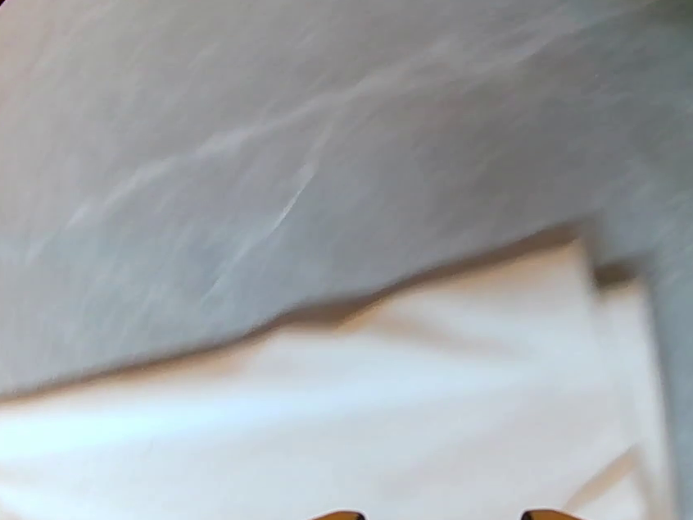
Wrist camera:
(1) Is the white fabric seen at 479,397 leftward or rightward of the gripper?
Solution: Right
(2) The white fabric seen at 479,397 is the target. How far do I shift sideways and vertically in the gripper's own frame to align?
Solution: 1.4 cm to the right, 4.2 cm down
